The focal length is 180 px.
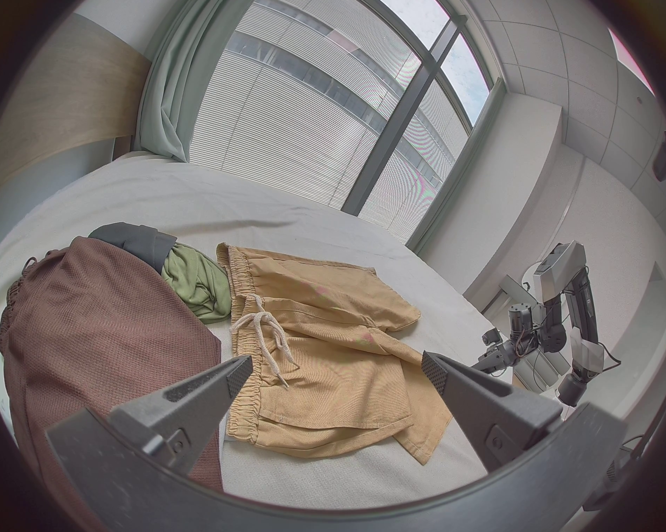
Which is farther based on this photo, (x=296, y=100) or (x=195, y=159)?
(x=296, y=100)

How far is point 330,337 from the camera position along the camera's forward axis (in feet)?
0.85

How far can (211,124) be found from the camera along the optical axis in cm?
71.6

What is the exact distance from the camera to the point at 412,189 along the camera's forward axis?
166.1cm

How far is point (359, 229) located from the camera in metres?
1.10

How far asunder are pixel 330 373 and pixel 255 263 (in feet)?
0.65

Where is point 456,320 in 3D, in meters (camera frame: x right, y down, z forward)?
(0.472, 0.211, 0.596)

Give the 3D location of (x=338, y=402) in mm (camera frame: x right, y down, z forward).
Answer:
(6, 168, 189)

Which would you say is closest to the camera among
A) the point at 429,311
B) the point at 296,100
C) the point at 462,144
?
the point at 429,311

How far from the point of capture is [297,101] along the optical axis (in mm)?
864

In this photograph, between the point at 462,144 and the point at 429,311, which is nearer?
the point at 429,311

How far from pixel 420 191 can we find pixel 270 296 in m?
1.98

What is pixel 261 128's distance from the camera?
873 millimetres

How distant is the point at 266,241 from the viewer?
0.45m

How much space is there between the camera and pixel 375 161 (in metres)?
1.34

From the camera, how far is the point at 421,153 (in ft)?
4.74

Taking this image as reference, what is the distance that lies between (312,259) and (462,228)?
2.00m

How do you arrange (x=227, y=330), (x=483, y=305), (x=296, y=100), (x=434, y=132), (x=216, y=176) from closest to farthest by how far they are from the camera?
(x=227, y=330)
(x=216, y=176)
(x=296, y=100)
(x=434, y=132)
(x=483, y=305)

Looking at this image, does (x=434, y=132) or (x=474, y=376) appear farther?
(x=434, y=132)

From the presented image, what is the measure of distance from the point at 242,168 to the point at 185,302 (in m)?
1.07

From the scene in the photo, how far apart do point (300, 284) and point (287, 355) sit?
109mm

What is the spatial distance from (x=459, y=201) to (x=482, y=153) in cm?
67.6

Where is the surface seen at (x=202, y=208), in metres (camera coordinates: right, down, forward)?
(-0.359, -0.159, 0.420)
